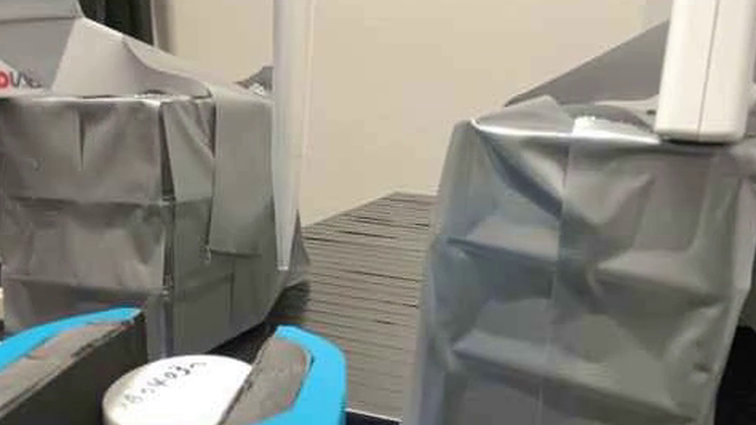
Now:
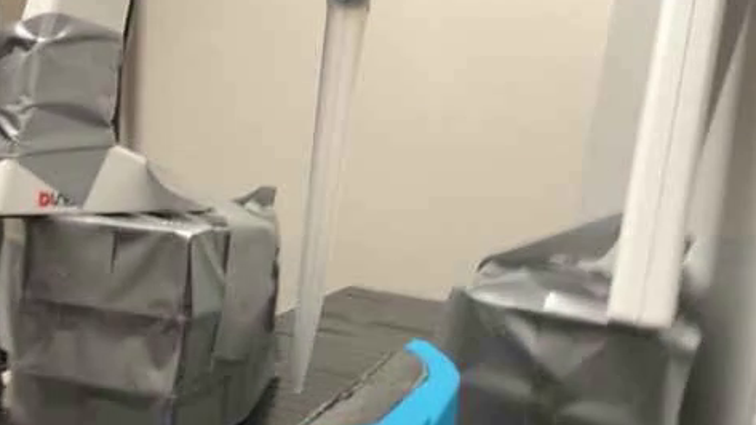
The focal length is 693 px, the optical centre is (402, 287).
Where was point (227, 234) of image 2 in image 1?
[212, 107]
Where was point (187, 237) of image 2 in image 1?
[157, 106]
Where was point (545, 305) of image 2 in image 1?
[574, 131]
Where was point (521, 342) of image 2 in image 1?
[544, 182]
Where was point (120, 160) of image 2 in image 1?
[90, 35]
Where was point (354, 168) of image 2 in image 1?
[396, 71]
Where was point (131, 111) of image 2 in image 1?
[166, 33]
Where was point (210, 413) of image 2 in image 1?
[215, 312]
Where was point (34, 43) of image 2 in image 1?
out of view
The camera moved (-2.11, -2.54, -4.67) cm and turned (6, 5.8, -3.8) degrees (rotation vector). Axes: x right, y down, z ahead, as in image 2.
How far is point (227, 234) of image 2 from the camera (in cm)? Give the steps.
In image 1: (212, 107)
Lens distortion: small
Without the rotation = (212, 107) rotated by (-6, -5.8, 3.8) degrees = (150, 164)
Disparity in x = 150 − 227 = -77 px
Pixels from centre = 150 − 402 = -252 px
Depth = (focal length × move right − pixels from centre × move ahead) ÷ disparity = (693 × (-2.11) − (-252) × (-4.67)) ÷ (-77) = (-1462.23 − 1176.84) ÷ (-77) = -2639.07 ÷ (-77) = 34.3 cm
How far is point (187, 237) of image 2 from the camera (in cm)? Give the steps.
In image 1: (157, 106)
Lens distortion: small
Without the rotation = (157, 106) rotated by (-6, -5.8, 3.8) degrees = (92, 158)
Disparity in x = 92 − 187 = -95 px
Pixels from centre = 92 − 402 = -310 px
Depth = (focal length × move right − pixels from centre × move ahead) ÷ disparity = (693 × (-2.11) − (-310) × (-4.67)) ÷ (-95) = (-1462.23 − 1447.7) ÷ (-95) = -2909.93 ÷ (-95) = 30.6 cm
